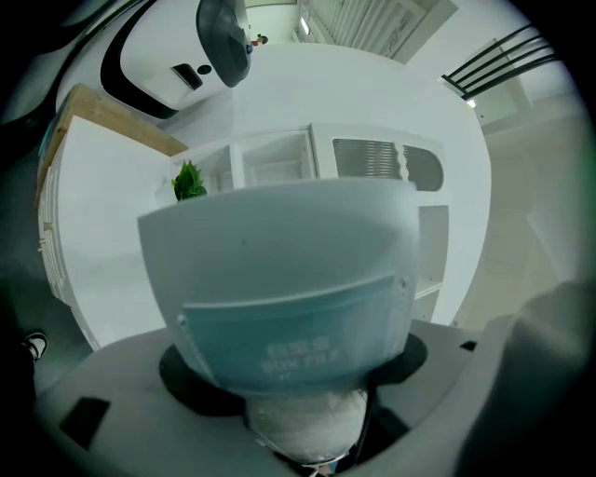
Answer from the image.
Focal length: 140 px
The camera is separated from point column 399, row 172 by 42 centimetres.
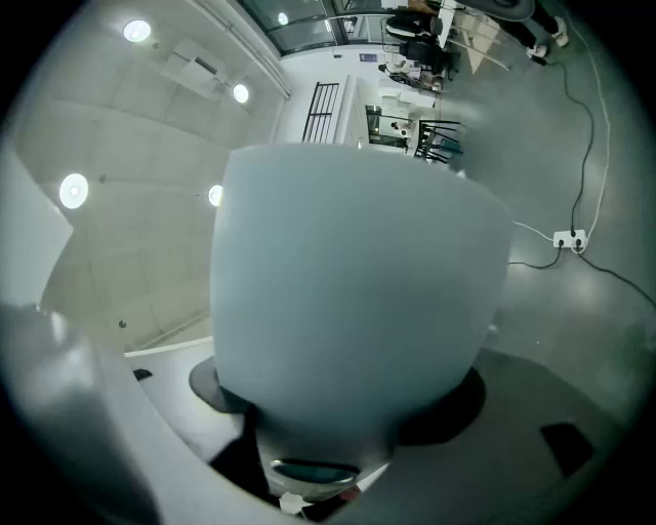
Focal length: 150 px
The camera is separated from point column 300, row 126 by 193 centimetres.
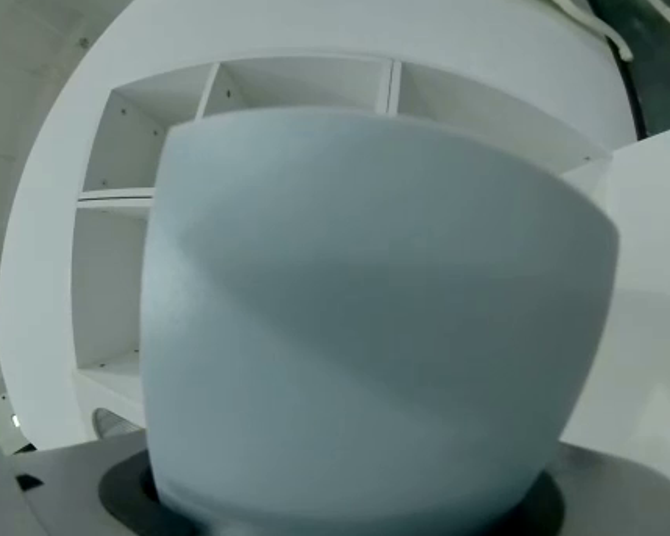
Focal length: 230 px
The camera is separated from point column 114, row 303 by 48 centimetres.
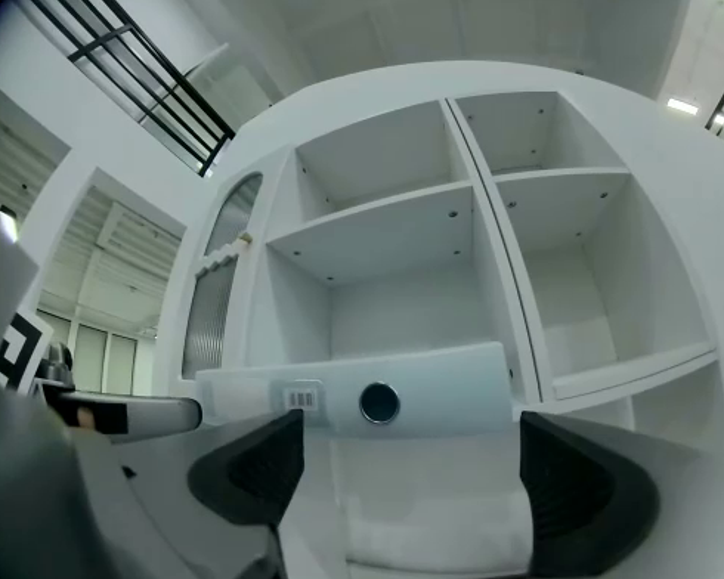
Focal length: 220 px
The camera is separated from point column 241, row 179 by 61 centimetres.
